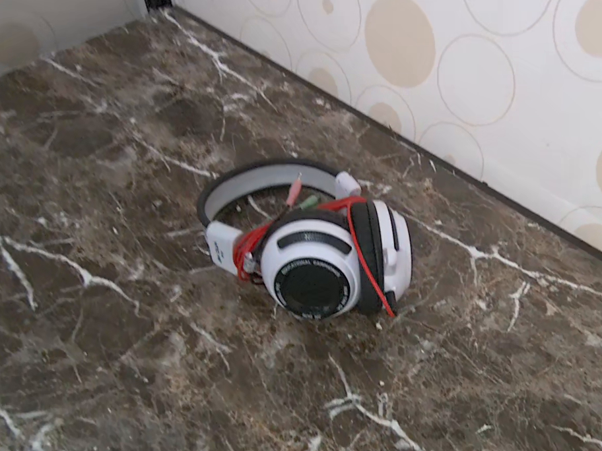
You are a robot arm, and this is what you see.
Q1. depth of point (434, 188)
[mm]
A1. 551

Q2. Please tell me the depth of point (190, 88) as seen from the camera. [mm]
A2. 672

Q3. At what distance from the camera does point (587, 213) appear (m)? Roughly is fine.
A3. 0.50

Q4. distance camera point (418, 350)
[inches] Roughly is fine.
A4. 16

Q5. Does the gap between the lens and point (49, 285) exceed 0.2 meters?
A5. Yes

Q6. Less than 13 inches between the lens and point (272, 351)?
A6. No

